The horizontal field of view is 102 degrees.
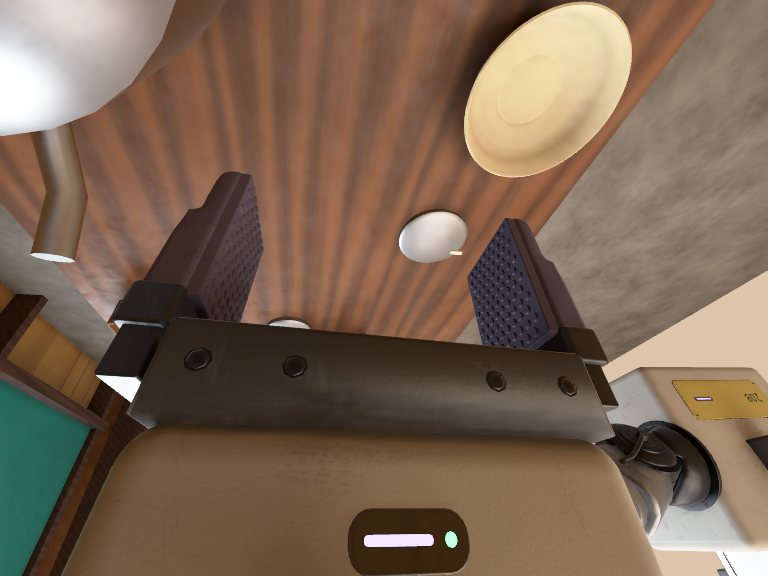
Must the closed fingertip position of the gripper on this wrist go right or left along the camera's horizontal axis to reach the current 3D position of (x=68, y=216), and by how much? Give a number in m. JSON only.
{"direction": "left", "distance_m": 0.203}

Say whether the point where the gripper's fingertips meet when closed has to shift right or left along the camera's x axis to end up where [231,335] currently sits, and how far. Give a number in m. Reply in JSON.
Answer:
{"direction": "left", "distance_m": 0.028}

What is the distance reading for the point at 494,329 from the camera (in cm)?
11.9

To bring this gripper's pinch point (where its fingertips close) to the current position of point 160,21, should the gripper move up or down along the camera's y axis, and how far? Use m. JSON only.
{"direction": "up", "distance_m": 0.077}

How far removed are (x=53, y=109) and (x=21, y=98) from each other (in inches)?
0.41

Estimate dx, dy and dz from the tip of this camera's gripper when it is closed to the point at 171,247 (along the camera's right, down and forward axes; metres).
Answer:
(-0.053, 0.012, -0.049)

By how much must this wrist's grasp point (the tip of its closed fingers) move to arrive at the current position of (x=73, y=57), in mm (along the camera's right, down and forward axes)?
(-109, -61, -18)

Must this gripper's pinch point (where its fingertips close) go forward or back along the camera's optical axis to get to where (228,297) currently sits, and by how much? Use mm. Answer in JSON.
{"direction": "back", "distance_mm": 33}

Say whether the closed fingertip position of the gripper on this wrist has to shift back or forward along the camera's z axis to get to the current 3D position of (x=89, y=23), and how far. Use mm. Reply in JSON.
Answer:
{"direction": "back", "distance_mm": 25}

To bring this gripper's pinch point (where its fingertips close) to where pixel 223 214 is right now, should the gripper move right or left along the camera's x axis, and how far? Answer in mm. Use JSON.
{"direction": "left", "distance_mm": 45}

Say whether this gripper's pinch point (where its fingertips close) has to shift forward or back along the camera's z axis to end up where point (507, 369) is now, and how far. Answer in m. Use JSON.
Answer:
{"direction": "back", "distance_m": 0.058}

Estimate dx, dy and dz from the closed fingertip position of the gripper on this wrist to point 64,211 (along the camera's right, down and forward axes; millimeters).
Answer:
(-204, -27, 72)

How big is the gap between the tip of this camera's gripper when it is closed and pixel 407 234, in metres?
0.423

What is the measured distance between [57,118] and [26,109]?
0.034ft

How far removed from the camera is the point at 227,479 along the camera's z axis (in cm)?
4.8

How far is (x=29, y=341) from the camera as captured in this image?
1.918 metres

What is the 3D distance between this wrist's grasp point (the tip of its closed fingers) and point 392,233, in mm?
433

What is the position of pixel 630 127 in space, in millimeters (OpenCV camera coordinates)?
(1062, -692, 1340)

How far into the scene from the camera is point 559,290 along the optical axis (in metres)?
0.101

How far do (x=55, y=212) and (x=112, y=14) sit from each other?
0.156 m
